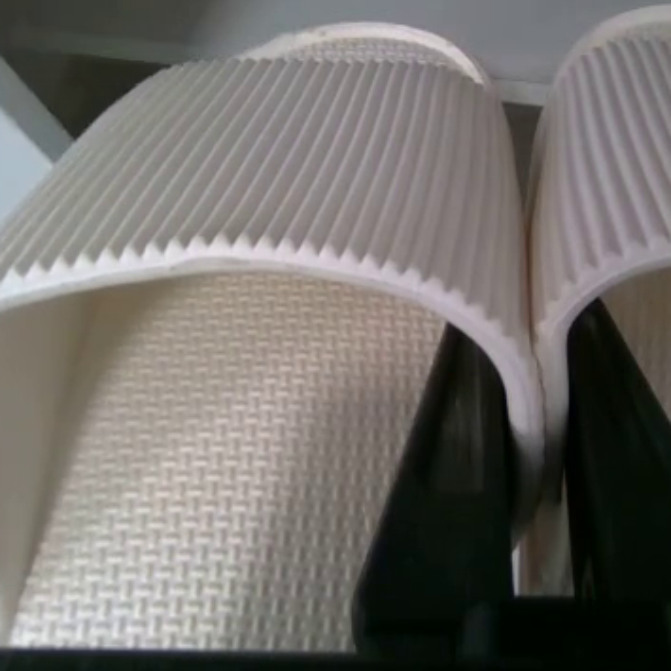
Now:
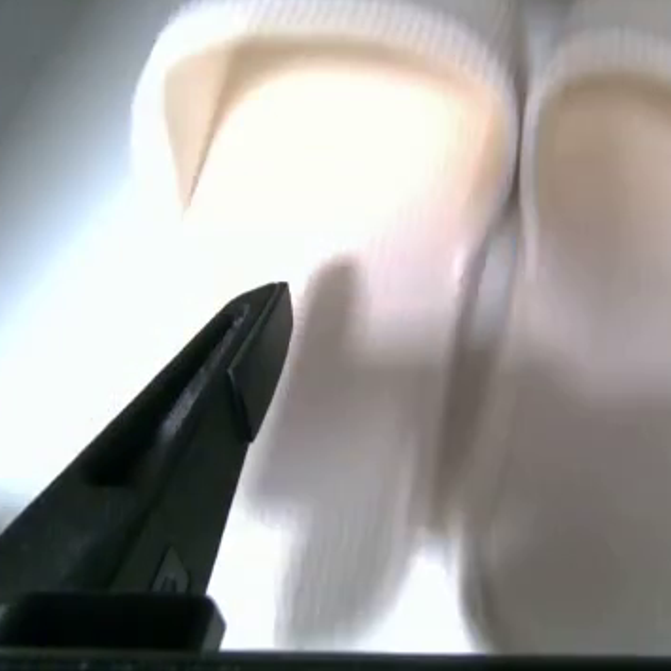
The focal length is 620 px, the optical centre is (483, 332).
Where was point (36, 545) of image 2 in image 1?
on the gripper
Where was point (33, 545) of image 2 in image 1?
on the gripper
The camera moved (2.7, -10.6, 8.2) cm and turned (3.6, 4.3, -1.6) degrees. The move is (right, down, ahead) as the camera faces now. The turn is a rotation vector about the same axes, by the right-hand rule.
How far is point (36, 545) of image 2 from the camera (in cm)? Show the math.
Same point in image 1: it moves with the camera, so can't triangulate
Estimated depth ~ 6.5 cm
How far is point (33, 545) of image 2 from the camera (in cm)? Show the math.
Same point in image 1: it moves with the camera, so can't triangulate
Estimated depth ~ 6.5 cm
